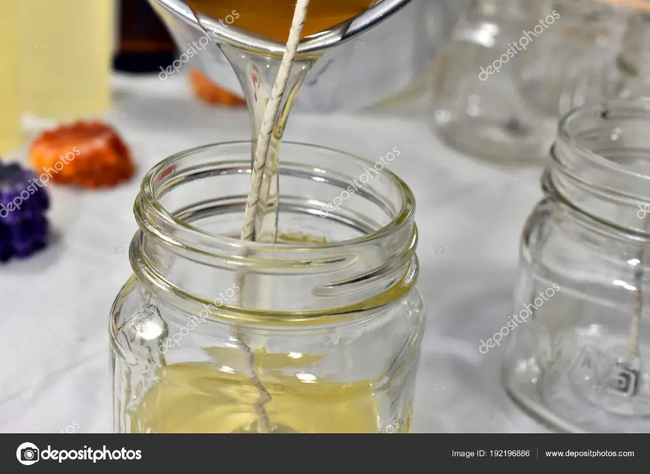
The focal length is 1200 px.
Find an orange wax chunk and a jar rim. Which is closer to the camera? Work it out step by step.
Orange wax chunk: at (82, 155), depth: about 47.4 cm
Jar rim: at (282, 247), depth: about 27.3 cm
Compare the depths: 27.3 < 47.4
Closer to the camera: jar rim
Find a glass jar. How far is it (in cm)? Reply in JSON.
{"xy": [268, 300], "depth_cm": 28.2}
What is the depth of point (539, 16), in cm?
55.2
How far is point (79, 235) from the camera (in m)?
0.440
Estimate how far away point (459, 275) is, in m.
0.432
